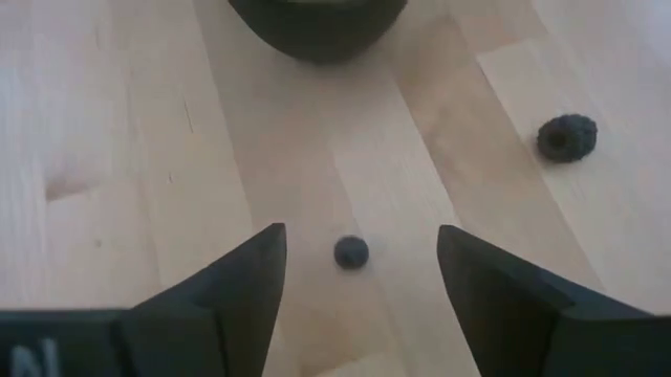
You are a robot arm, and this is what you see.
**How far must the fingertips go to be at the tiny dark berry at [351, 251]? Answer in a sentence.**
The distance separating the tiny dark berry at [351, 251] from the fingertips is 4.6 centimeters.

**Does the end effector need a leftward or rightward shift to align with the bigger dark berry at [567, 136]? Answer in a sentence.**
The bigger dark berry at [567, 136] lies to the gripper's right.

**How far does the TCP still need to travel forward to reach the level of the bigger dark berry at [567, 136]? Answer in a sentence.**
Only counting the approach direction, the bigger dark berry at [567, 136] is forward of the fingertip plane by 6.1 centimeters.

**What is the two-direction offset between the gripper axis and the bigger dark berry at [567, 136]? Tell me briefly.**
It's 9.9 centimeters to the right and 2.3 centimeters up.

